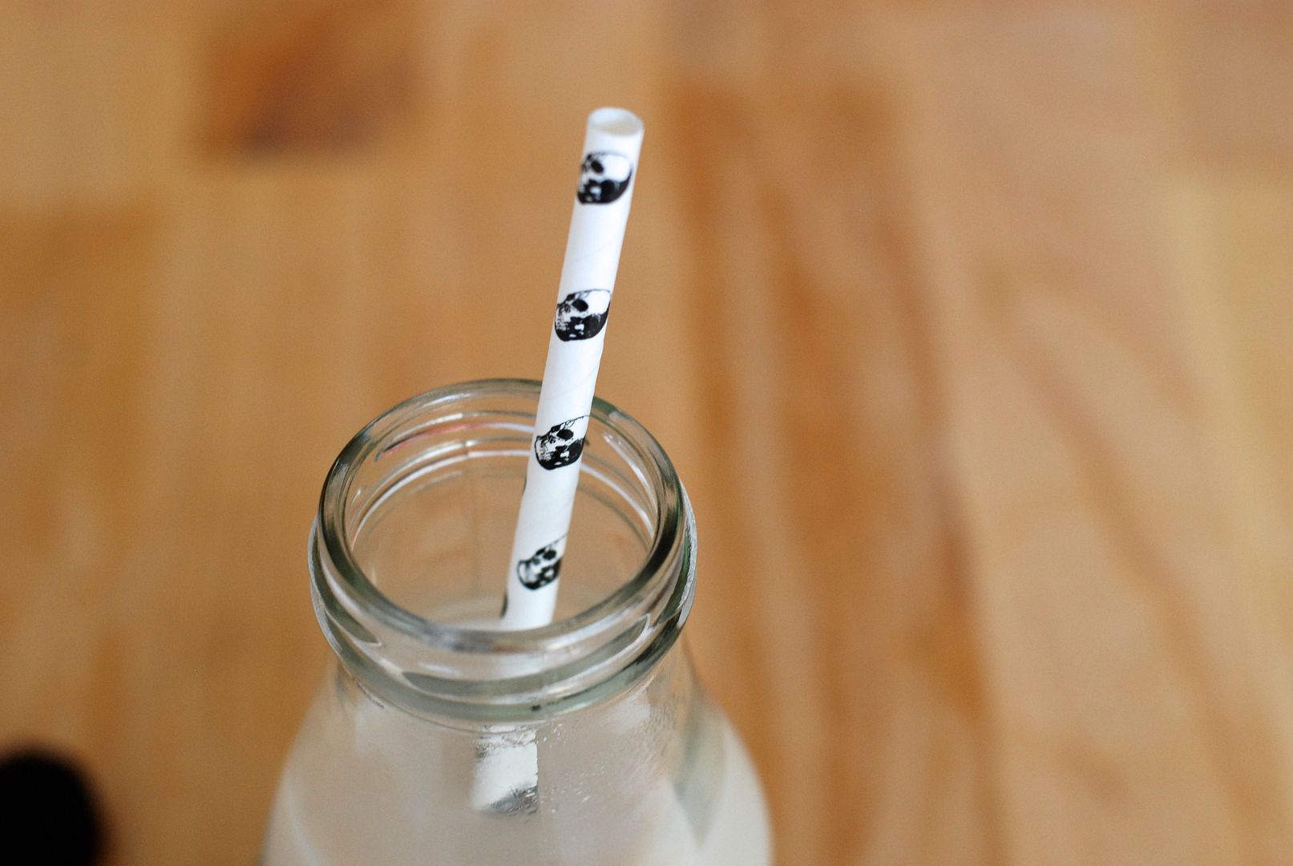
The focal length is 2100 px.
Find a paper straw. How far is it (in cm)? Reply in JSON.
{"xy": [564, 419], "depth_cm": 23.7}
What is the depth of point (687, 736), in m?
0.27
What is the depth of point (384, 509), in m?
0.27
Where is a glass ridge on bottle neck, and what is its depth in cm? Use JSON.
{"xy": [478, 652], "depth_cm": 23.1}
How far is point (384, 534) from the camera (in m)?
0.27
